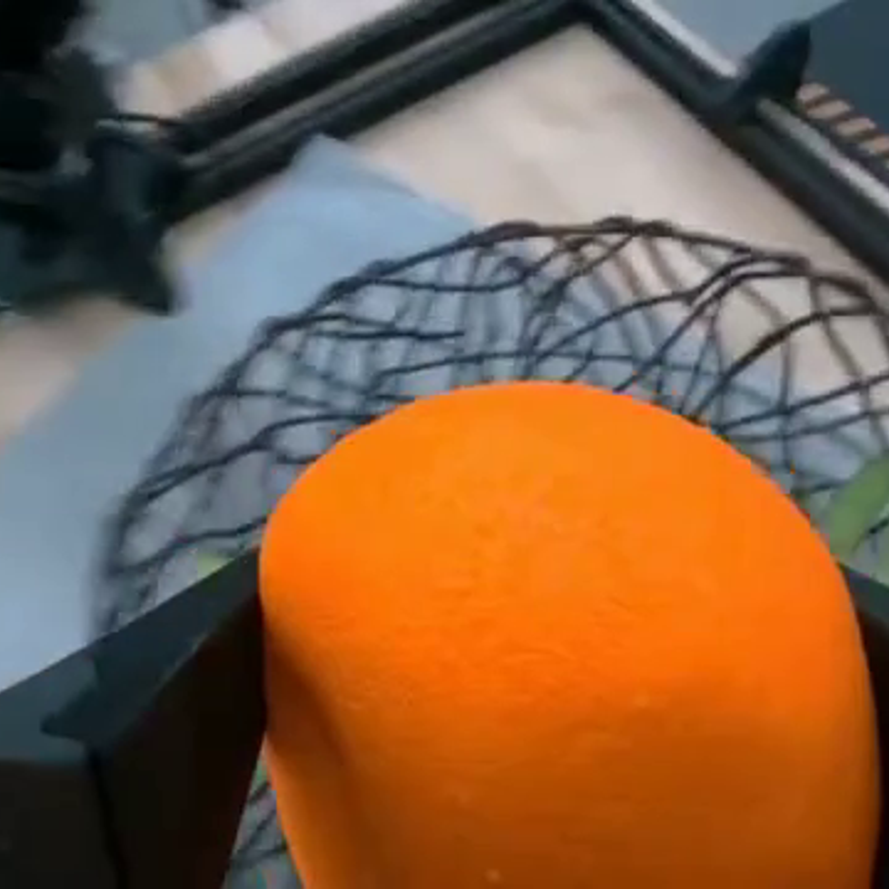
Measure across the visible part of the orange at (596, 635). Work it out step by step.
Real size ≈ 6.1 cm
Endpoints: (265, 635), (860, 635)
Size in pixels = 860 − 265 = 595 px
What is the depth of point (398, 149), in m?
0.51
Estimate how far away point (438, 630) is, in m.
0.08
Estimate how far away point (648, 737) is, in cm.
7.1
